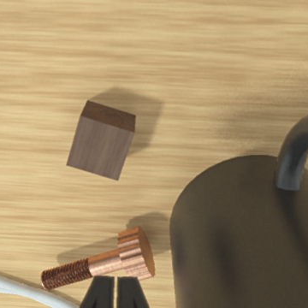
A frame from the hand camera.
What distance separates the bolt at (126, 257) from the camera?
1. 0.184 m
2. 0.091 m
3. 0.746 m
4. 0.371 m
1
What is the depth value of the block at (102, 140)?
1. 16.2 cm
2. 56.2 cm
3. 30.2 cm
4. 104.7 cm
1
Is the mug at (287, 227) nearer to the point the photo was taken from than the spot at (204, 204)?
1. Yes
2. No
1
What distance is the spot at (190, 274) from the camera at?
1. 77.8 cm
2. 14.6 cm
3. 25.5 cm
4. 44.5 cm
2
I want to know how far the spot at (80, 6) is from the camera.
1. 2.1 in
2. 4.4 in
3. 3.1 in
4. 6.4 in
4
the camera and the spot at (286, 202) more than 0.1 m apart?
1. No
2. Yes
2
